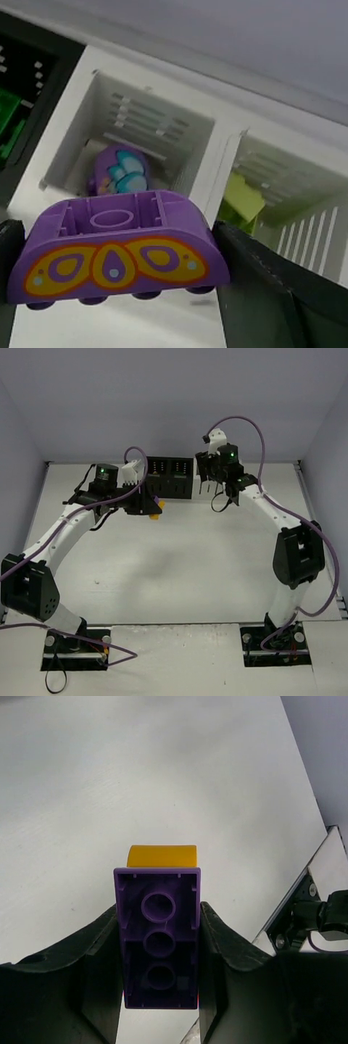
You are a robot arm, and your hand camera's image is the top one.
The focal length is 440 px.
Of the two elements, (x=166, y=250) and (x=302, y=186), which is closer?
(x=166, y=250)

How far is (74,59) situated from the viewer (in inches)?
9.74

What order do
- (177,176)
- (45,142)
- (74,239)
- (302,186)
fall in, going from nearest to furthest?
(74,239), (45,142), (302,186), (177,176)

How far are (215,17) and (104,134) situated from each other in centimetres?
15.8

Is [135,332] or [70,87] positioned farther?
[135,332]

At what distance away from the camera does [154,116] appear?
0.898 ft

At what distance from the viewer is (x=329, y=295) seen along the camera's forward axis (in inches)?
3.40

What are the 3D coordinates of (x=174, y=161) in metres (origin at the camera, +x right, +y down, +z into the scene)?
(0.000, -0.009, 0.327)

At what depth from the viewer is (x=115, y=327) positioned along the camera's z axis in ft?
1.092

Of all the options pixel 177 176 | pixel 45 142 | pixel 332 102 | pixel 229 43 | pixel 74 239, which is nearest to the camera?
pixel 74 239

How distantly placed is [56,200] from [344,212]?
0.547 feet

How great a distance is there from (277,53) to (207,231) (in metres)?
0.328

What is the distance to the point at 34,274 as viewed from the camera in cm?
11.9

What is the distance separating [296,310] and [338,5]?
0.332 metres

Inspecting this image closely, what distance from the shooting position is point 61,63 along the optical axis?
0.802 ft

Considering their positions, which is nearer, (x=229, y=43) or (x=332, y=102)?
(x=229, y=43)

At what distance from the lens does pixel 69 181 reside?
33.2 centimetres

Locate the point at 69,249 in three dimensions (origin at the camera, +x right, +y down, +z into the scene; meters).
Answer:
(-0.029, 0.021, 0.118)

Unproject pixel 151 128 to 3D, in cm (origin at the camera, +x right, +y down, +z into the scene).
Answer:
(-1.6, -3.0, 29.2)

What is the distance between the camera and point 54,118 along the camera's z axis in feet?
0.767

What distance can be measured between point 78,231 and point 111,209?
0.047ft

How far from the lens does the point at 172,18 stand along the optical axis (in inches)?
16.17

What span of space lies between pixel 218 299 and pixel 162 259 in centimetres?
2.8
